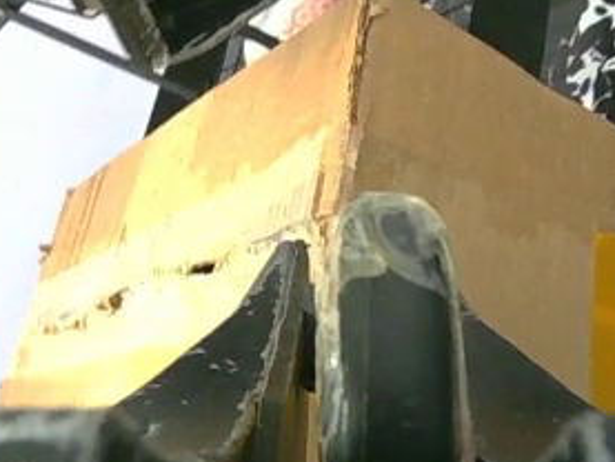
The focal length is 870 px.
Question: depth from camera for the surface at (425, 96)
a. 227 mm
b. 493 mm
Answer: a.

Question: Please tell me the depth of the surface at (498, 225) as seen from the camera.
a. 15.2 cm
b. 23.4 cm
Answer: b.

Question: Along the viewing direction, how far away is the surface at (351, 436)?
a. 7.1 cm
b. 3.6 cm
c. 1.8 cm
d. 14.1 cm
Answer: a.

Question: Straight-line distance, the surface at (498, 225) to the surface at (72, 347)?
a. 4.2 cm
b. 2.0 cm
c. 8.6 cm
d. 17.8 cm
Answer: d.

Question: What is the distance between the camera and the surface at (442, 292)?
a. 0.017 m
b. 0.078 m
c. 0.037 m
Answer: b.

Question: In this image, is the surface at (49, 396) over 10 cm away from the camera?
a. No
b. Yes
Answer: b.

